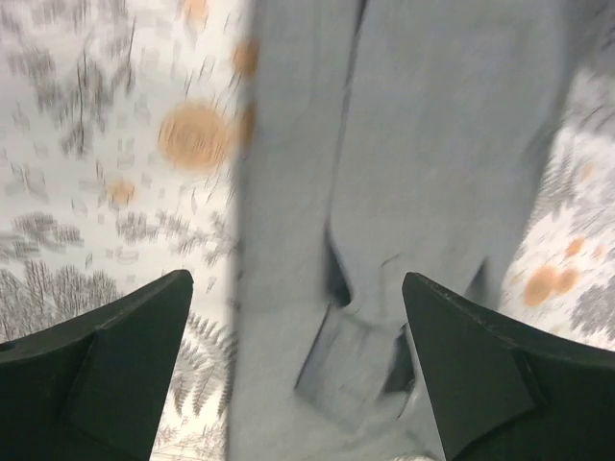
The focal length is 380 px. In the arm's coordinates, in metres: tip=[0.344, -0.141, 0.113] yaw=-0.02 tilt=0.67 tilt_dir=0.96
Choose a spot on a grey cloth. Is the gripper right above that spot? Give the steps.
Grey cloth: at (440, 143)
Spot straight below the gripper: (232, 212)
Offset right in the image ≈ 0.158 m
Offset up in the image ≈ 0.038 m
Image right, in the arm's axes = (cos(yaw), sin(yaw)) = (cos(-0.02), sin(-0.02)) = (1.000, -0.020)
Image up, in the arm's axes = (-sin(yaw), cos(yaw)) = (0.020, 1.000)
Move = offset right × image right + offset up × image up = 0.158 × (1.000, -0.020) + 0.038 × (0.020, 1.000) = (0.159, 0.035) m
New position = tip + move = (0.344, -0.141) + (0.159, 0.035) = (0.503, -0.106) m
Length of the move = √(0.159² + 0.035²) = 0.163 m
Lined up (within 0.02 m)? 0.163 ≥ 0.02, so no
